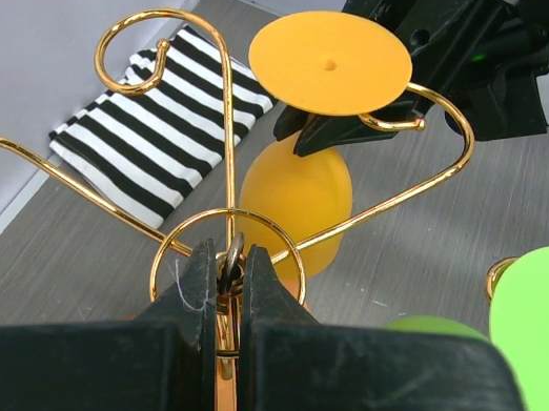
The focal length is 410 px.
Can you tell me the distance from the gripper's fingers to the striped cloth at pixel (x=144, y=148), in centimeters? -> 42.0 cm.
